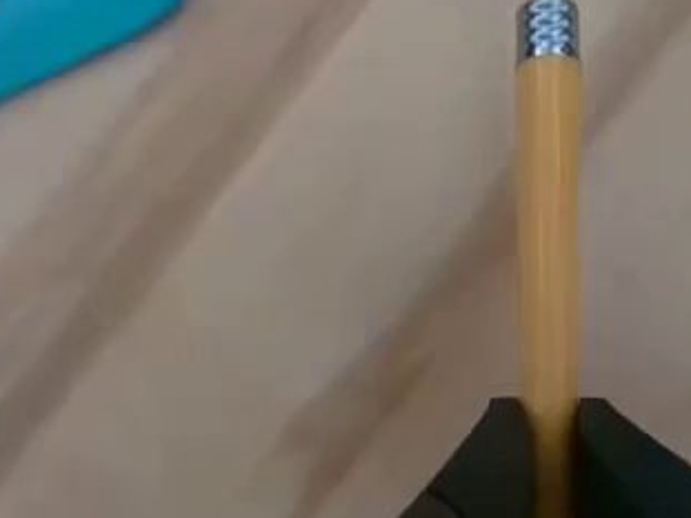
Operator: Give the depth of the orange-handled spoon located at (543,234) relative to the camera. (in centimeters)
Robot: About 10.1cm
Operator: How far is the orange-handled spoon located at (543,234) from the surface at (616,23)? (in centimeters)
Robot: About 5.5cm
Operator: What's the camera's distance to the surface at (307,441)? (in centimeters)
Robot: About 13.0cm
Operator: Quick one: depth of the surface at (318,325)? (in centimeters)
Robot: About 13.2cm
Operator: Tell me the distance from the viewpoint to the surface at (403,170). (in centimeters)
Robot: About 13.3cm
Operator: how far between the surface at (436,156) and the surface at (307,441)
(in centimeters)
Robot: About 5.6cm
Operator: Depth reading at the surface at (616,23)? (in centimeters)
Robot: About 13.0cm
